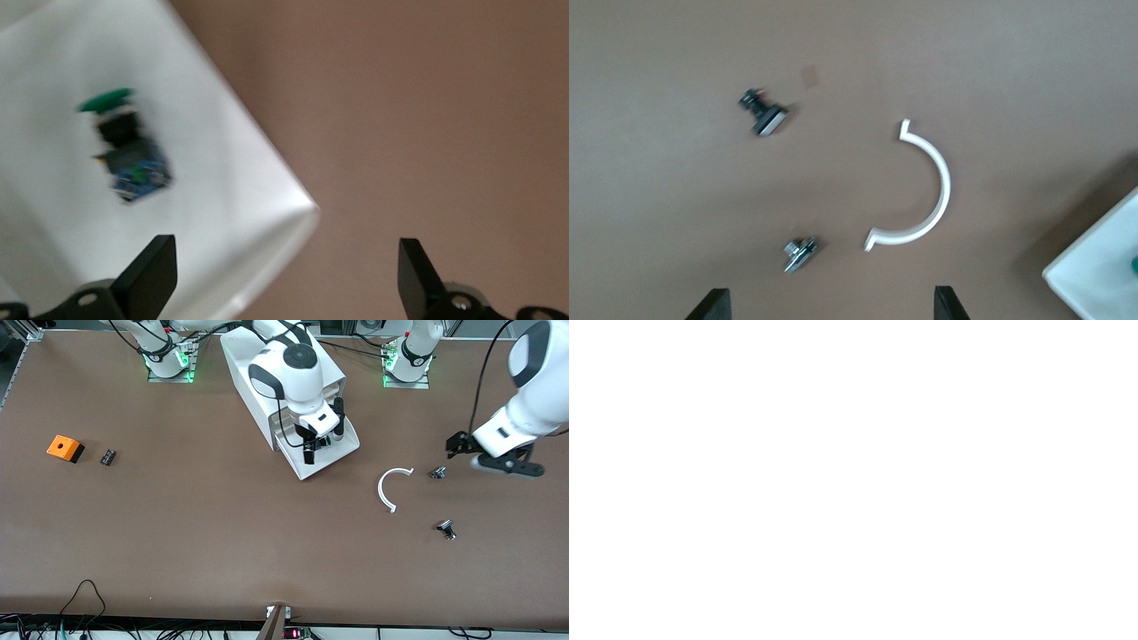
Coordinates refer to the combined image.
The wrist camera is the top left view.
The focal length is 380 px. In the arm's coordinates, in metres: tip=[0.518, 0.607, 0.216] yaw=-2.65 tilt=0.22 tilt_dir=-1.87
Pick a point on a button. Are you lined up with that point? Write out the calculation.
Button: at (123, 144)
Where the gripper would land: (272, 186)
Offset right in the picture ≈ -0.115 m
Offset up in the picture ≈ 0.039 m
Picture right, in the arm's axes = (cos(yaw), sin(yaw)) = (cos(-2.65), sin(-2.65)) = (-0.882, -0.472)
Picture up, in the arm's axes = (-sin(yaw), cos(yaw)) = (0.472, -0.882)
Move = offset right × picture right + offset up × picture up = -0.115 × (-0.882, -0.472) + 0.039 × (0.472, -0.882) = (0.120, 0.020) m
New position = tip + move = (0.518, 0.607) + (0.120, 0.020) = (0.638, 0.627) m
Distance to move = √(0.120² + 0.020²) = 0.122 m
Lined up (within 0.02 m)? 0.122 ≥ 0.02, so no
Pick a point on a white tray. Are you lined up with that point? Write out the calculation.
White tray: at (59, 39)
Where the gripper would land: (272, 186)
Offset right in the picture ≈ -0.163 m
Offset up in the picture ≈ 0.120 m
Picture right, in the arm's axes = (cos(yaw), sin(yaw)) = (cos(-2.65), sin(-2.65)) = (-0.882, -0.472)
Picture up, in the arm's axes = (-sin(yaw), cos(yaw)) = (0.472, -0.882)
Move = offset right × picture right + offset up × picture up = -0.163 × (-0.882, -0.472) + 0.120 × (0.472, -0.882) = (0.200, -0.029) m
New position = tip + move = (0.518, 0.607) + (0.200, -0.029) = (0.718, 0.578) m
Distance to move = √(0.200² + (-0.029)²) = 0.202 m
Lined up (within 0.02 m)? 0.202 ≥ 0.02, so no
